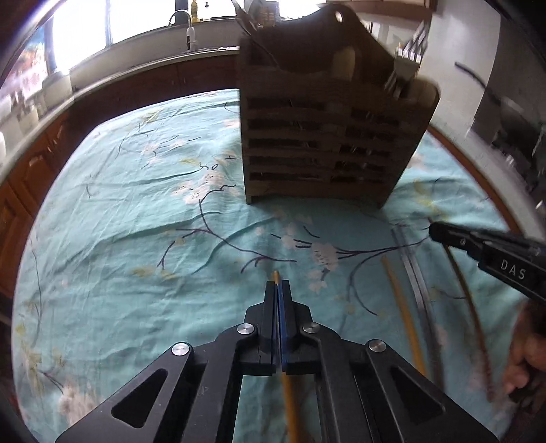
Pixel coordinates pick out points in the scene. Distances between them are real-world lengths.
Euclidean distance the point at 393,116 to the point at 224,402:
7.0 inches
teal floral tablecloth position in the image:
137,239
lens-to-point at 134,153 distance:
8.8 inches
